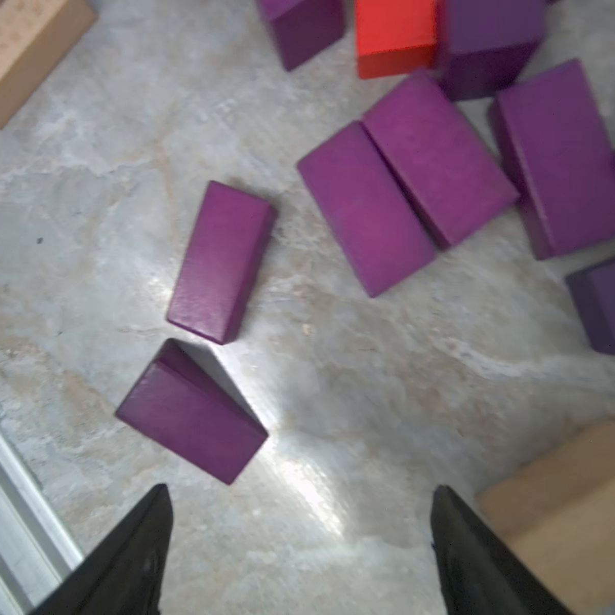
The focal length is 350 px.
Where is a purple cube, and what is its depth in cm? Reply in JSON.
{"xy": [459, 188], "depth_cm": 13.5}
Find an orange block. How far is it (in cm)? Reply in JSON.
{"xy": [394, 24], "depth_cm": 13.8}
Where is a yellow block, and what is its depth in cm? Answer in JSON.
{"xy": [613, 511], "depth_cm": 11.7}
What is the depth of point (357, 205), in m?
0.14
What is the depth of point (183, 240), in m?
0.17
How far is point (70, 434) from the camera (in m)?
0.18
